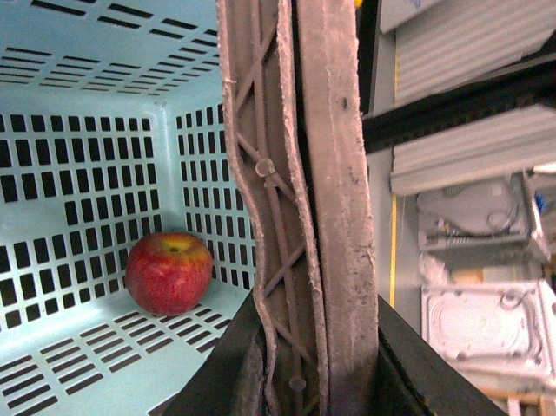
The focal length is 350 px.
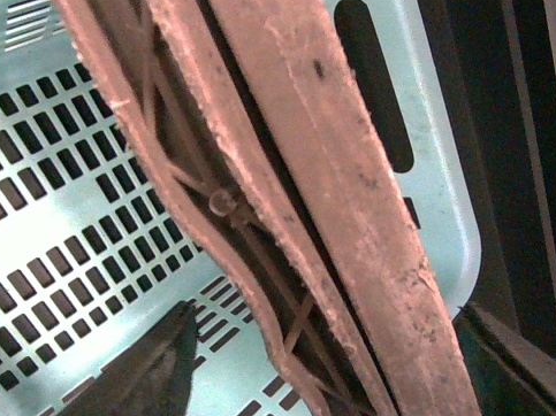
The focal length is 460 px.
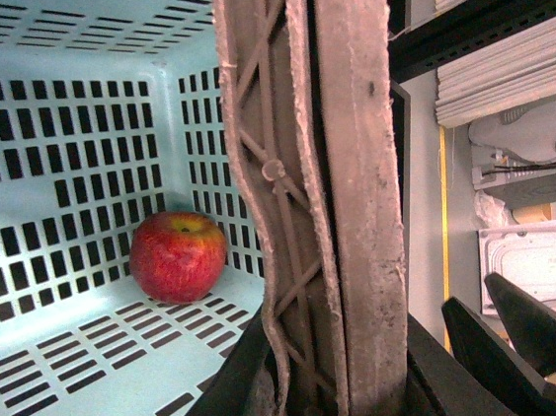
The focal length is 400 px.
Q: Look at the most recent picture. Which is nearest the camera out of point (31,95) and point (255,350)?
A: Point (255,350).
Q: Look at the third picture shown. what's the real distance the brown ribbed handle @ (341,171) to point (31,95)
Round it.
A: Around 29 centimeters.
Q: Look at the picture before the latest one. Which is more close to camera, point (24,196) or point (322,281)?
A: Point (322,281).
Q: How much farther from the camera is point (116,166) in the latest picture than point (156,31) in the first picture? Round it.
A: 12 centimeters.
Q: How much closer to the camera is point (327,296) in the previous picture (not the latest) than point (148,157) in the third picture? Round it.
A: 28 centimeters.
